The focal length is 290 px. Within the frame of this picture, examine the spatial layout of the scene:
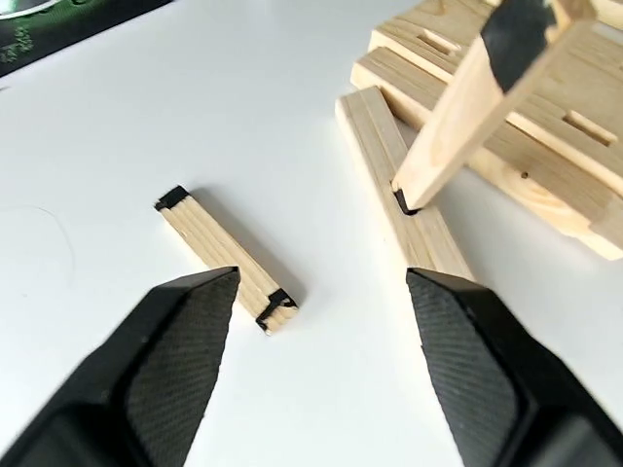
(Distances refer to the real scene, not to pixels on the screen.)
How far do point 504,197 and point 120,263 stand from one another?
0.869 ft

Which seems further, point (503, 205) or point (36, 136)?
point (36, 136)

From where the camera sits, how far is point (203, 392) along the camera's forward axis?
77 millimetres

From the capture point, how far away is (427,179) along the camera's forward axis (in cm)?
15.3

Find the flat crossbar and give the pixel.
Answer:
[226,259]

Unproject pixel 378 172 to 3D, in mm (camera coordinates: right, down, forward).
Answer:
(40, -56, 196)

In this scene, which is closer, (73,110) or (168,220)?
(168,220)

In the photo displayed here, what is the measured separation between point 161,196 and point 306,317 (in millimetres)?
147

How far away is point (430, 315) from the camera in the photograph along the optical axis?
3.23 inches

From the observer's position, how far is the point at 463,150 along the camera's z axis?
0.126m

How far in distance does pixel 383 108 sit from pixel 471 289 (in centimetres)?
19.2

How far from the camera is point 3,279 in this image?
20.0cm

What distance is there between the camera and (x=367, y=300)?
0.178 meters

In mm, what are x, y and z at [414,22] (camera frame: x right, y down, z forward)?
(82, -200, 253)

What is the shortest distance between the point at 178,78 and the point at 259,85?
0.082 m

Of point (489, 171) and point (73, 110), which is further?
point (73, 110)

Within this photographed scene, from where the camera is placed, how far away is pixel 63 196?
0.229m

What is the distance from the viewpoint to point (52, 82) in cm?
29.4
